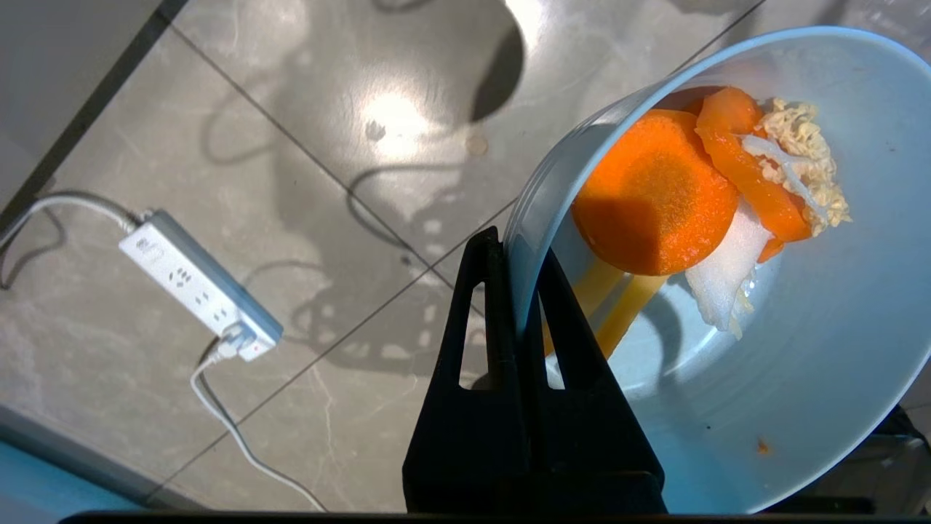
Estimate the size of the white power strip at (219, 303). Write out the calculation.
Real size ~ 21.1 cm
Endpoints: (138, 226), (268, 349)
Apparent size = sqrt((268 - 138)**2 + (349 - 226)**2) = 179 px
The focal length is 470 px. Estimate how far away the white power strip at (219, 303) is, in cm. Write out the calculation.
Distance from the camera = focal length * real size / apparent size = 470 * 21.1 / 179 = 55.4 cm
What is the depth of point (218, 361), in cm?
66.9
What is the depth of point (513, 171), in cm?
55.6
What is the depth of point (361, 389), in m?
0.71
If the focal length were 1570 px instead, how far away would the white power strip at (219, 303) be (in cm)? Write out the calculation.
Distance from the camera = focal length * real size / apparent size = 1570 * 21.1 / 179 = 185.1 cm
